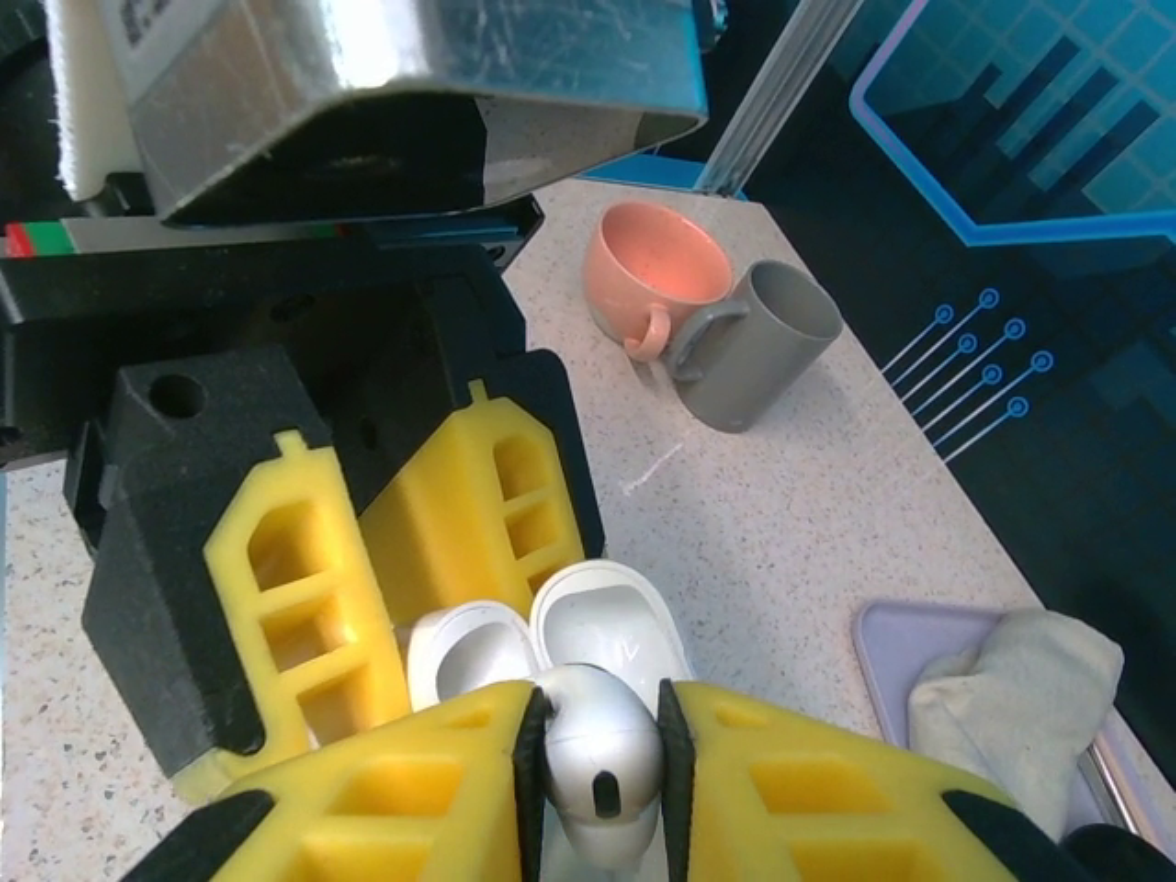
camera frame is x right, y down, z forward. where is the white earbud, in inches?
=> (0.0, 1.3, 3.1)
